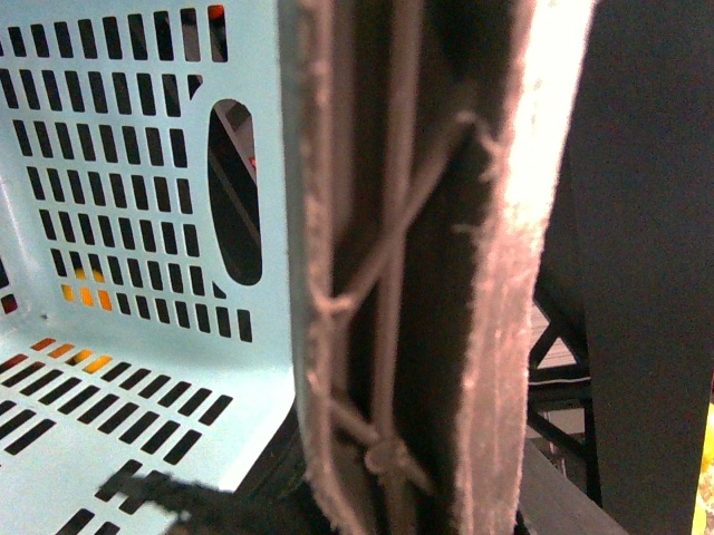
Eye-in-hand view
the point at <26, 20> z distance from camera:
249 millimeters
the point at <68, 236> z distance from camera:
299 millimeters
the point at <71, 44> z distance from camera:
245 millimeters
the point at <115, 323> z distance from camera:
312 millimeters
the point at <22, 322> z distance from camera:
327 millimeters
